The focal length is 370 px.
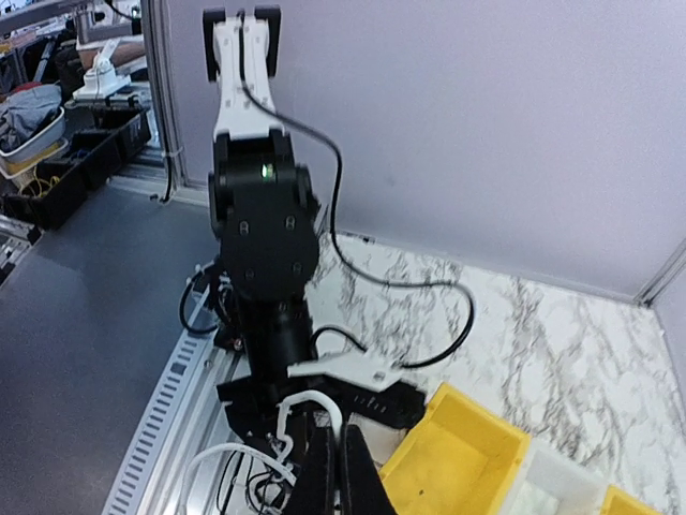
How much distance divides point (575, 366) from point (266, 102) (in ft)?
1.819

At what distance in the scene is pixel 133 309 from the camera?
0.469 m

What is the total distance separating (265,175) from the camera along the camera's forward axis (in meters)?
0.284

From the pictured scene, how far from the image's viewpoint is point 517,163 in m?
0.521

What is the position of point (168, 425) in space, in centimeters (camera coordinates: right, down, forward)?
(-19.1, 19.7, 36.8)

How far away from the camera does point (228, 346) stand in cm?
44.2

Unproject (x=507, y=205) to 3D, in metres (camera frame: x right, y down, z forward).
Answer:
(0.293, -0.083, 0.575)

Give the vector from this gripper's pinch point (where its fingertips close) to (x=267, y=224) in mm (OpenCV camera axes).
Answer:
(-39, -69, 112)

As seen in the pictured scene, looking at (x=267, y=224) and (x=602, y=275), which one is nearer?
(x=267, y=224)

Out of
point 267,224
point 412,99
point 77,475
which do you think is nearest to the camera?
point 267,224

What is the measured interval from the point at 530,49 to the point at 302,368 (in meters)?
0.481

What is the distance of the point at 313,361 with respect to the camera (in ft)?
0.842

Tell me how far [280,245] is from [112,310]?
39.5 cm

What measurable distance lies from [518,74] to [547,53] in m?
0.054

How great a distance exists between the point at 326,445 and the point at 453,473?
1.207 feet

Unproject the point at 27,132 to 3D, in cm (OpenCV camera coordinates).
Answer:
(-99.5, -39.7, 86.5)

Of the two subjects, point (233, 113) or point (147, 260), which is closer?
point (233, 113)

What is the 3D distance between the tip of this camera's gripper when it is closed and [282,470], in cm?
19.6

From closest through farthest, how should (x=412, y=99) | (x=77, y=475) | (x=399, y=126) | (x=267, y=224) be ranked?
(x=267, y=224), (x=77, y=475), (x=412, y=99), (x=399, y=126)

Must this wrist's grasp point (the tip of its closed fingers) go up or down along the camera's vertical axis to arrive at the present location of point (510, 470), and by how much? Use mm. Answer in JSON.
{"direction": "down", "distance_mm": 159}

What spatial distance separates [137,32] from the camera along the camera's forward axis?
1.767 feet

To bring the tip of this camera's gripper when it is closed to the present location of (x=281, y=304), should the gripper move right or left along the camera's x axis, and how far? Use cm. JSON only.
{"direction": "left", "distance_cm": 3.9}

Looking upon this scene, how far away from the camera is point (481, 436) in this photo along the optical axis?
35.4cm

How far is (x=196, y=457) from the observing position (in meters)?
0.343

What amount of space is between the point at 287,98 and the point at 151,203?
316 millimetres

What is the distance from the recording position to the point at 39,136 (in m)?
0.897

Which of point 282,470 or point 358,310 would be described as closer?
point 282,470
